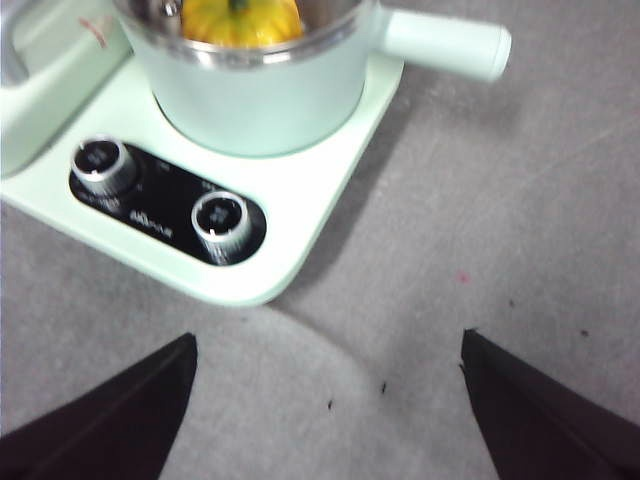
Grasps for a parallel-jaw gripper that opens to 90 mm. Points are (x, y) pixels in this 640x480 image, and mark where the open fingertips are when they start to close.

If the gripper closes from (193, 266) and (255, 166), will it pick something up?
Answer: No

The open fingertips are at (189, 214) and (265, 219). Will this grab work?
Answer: Yes

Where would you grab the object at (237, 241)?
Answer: [[222, 272], [228, 188]]

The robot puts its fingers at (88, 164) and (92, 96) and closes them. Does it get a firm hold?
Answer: No

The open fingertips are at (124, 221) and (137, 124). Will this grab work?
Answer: No

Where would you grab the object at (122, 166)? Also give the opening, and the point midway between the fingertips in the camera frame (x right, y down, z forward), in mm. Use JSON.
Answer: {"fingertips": [[105, 129], [128, 213]], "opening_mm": 68, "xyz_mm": [-135, -44, 290]}

